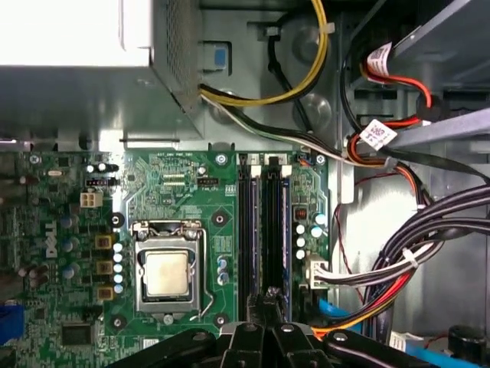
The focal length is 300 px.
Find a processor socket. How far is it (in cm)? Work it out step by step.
Pixel: (168, 272)
Endpoints: (167, 220), (171, 313)
Apparent span = sqrt((171 - 167)^2 + (313 - 220)^2) = 93 px
True span ≈ 6.6 cm
Depth = focal length * true span / apparent span = 300 * 6.6 / 93 = 21.3 cm
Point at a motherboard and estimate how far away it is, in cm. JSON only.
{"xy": [177, 192], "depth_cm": 22.1}
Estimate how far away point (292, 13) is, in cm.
23.0
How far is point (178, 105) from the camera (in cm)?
12.2
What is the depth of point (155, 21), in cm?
8.1
